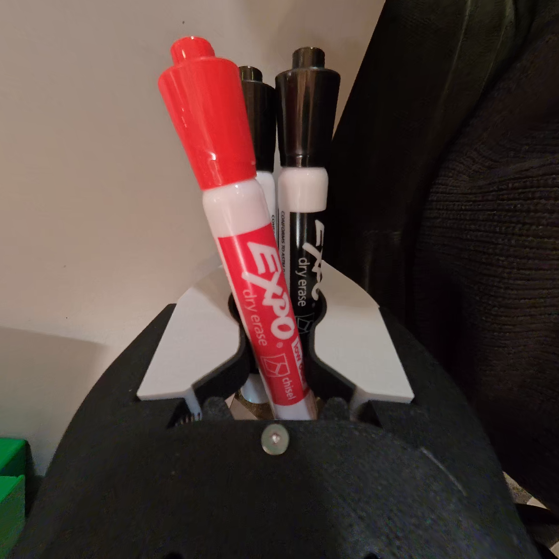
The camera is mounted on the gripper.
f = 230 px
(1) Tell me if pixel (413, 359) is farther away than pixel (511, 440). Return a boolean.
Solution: false
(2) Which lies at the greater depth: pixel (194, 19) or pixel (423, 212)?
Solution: pixel (423, 212)
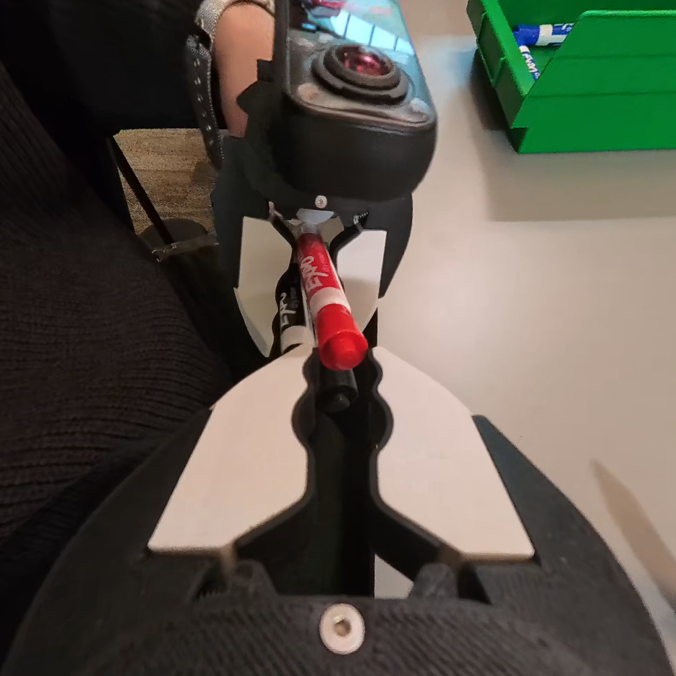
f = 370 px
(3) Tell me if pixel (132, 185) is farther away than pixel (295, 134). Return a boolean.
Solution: true
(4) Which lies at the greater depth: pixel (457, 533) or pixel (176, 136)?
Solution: pixel (176, 136)
